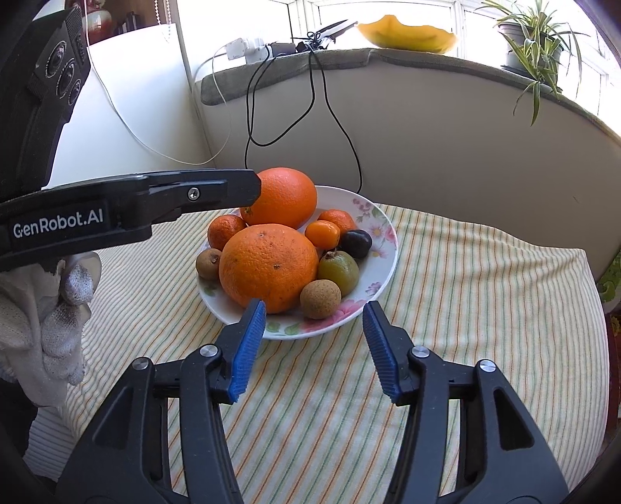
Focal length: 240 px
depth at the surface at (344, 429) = 11.7 cm
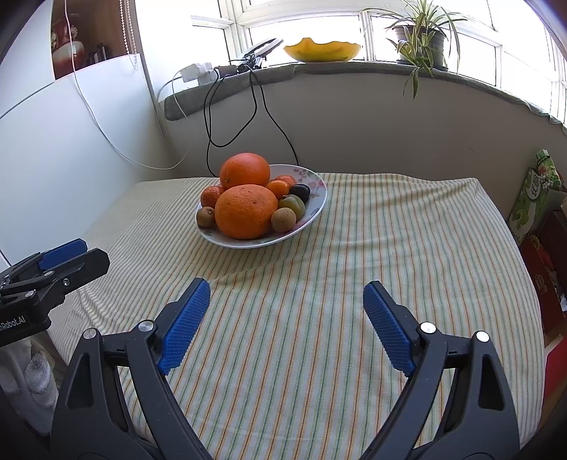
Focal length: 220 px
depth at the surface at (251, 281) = 22.2 cm
